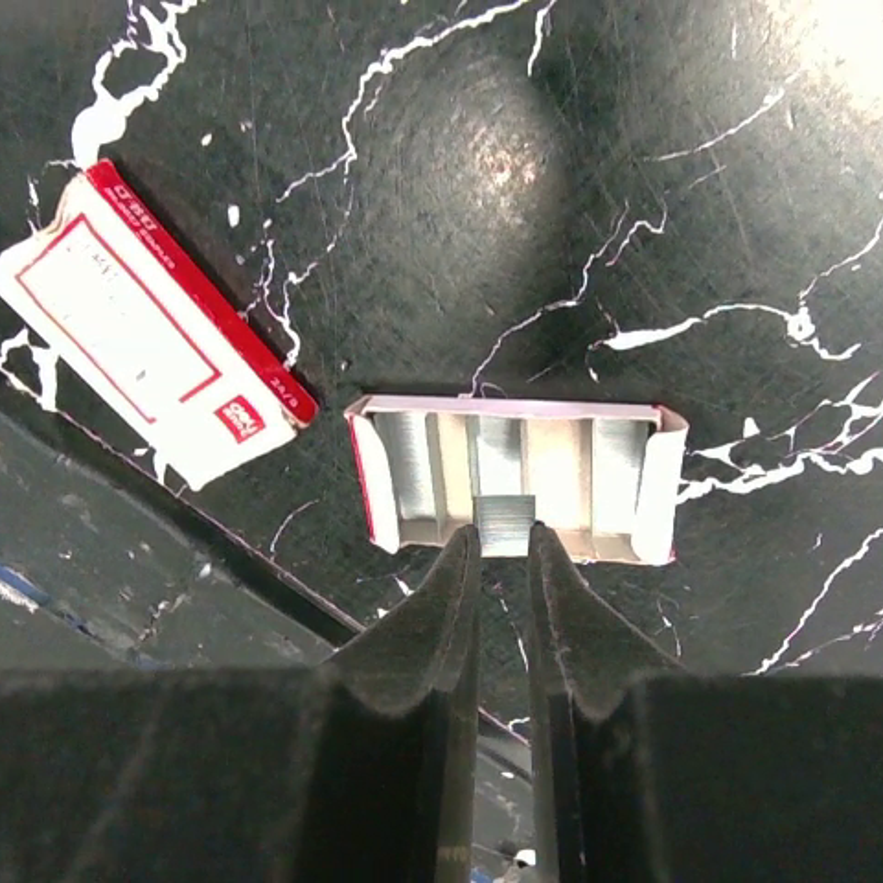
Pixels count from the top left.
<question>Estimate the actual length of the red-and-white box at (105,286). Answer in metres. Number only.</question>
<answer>0.064</answer>
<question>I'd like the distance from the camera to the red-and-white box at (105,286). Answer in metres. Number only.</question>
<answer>0.153</answer>
